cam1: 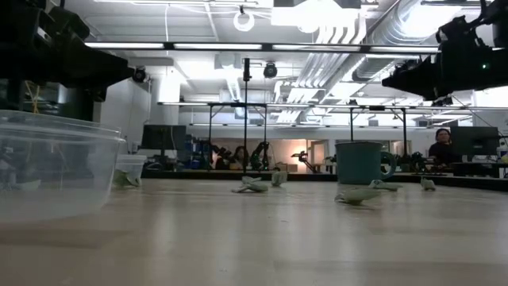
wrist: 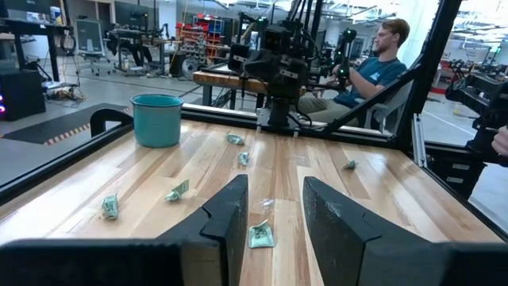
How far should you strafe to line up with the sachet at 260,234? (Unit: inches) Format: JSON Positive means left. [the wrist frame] {"left_in": 0.2}
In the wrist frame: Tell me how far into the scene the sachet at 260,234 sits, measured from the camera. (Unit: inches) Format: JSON {"estimate_in": 13.7}
